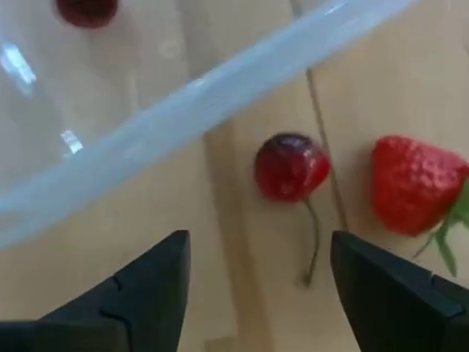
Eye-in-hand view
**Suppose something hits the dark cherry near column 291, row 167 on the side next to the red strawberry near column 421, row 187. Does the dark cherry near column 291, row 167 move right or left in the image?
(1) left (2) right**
(1) left

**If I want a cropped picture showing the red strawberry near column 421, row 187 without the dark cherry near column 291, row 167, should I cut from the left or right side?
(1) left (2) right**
(1) left

